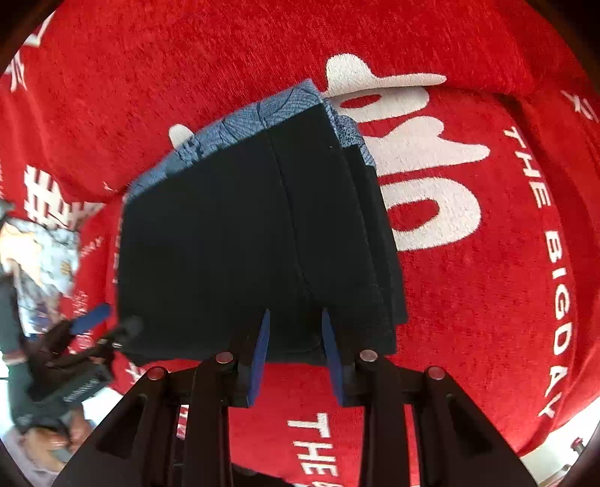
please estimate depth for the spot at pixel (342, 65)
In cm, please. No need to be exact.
15 cm
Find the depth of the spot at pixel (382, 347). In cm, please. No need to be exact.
12 cm
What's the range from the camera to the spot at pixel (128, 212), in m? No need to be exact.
0.21 m
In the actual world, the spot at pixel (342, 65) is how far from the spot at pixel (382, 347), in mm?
227 mm
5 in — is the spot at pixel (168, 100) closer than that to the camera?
no
